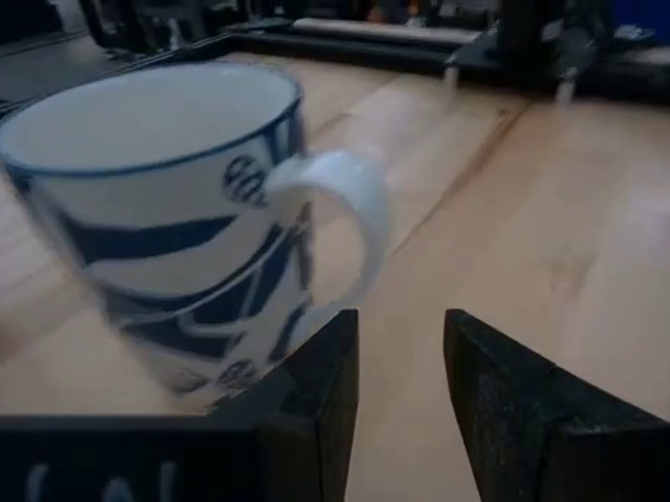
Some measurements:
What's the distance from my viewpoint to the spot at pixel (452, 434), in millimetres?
Roughly 160mm.
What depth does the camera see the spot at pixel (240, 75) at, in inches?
The camera is 6.3in from the spot at pixel (240, 75).
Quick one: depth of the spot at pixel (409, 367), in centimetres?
18.5cm from the camera.
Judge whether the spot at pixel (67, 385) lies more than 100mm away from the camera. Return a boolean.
true
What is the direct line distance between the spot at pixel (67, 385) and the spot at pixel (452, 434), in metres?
The distance is about 0.158m.
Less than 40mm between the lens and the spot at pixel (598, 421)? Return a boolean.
false
